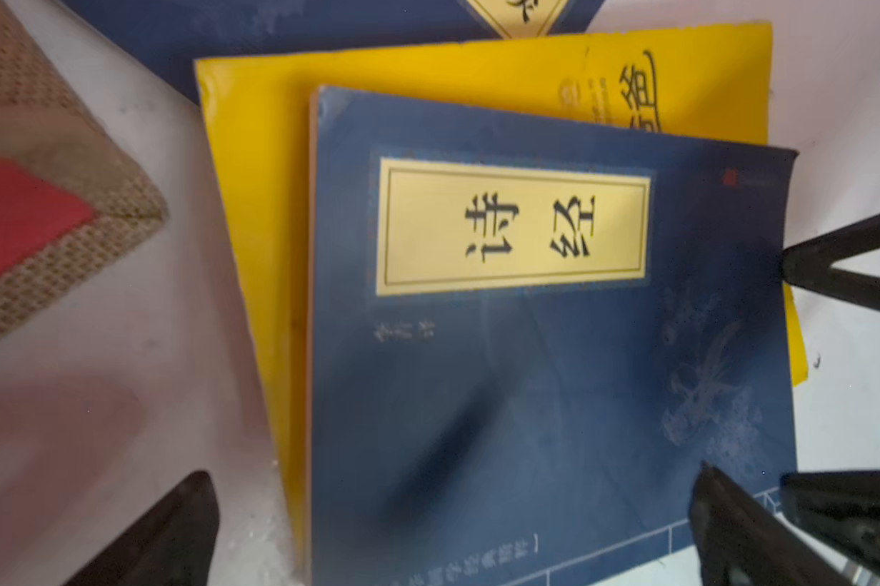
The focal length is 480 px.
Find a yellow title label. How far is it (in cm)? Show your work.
Pixel: (477, 228)
Edge pixels: (511, 286), (515, 168)
Size in pixels = √((515 − 511)² + (286 − 168)²) = 118 px
Real size ≈ 3.1 cm
Distance = focal length × real size ÷ size in pixels = 480 × 3.1 ÷ 118 = 12.6 cm
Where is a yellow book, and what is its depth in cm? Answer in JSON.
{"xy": [682, 82], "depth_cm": 17.3}
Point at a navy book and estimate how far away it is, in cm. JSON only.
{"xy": [548, 347], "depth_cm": 14.0}
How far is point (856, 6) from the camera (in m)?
0.263
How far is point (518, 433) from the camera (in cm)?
13.5
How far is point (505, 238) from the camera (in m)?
0.131
